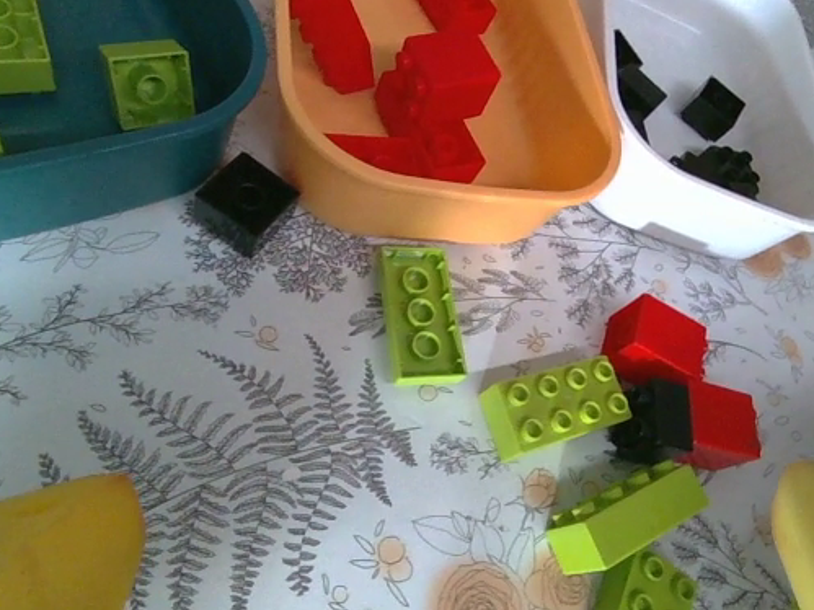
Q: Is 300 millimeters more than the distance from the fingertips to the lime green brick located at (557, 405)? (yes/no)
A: yes
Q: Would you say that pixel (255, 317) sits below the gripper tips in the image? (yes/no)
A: no
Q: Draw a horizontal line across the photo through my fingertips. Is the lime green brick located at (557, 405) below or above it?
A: above
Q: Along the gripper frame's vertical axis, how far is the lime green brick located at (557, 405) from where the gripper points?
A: down 105 millimeters
